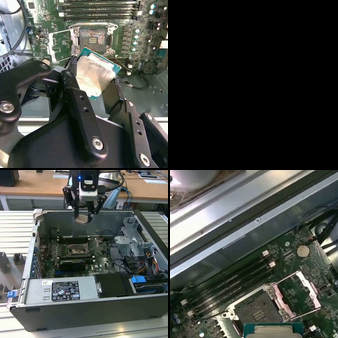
more distant of point (312, 308) / point (243, 204)	Point (243, 204)
more distant of point (272, 189) / point (250, 299)	Point (272, 189)
point (250, 288) z-depth	13.1 inches
viewer distance to point (282, 245)	13.5 inches
point (176, 317) z distance from camera	12.8 inches
true distance point (312, 308) to point (243, 204)	8.4 inches
